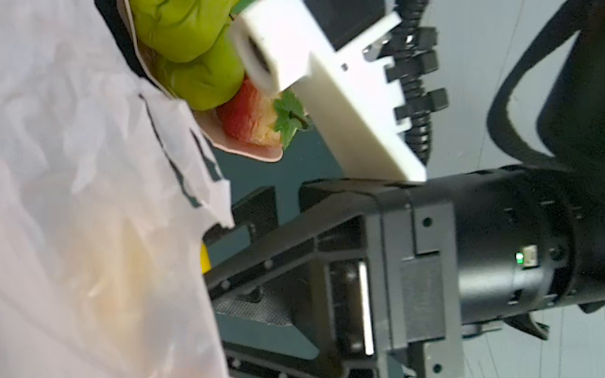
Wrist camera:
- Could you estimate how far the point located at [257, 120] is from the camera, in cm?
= 38.5
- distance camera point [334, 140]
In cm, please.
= 20.5
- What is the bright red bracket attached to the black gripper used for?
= The bracket is white, not red.
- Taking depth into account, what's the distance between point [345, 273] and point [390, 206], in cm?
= 2.6
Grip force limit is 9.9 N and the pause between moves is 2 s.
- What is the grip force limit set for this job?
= The grip force limit is 9.9 N.
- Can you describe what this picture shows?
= A black robot gripper with a white bracket is next to a crumpled whitish plastic bag, with a container of green and red produce-like items beyond it.
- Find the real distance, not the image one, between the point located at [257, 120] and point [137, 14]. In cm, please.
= 11.3
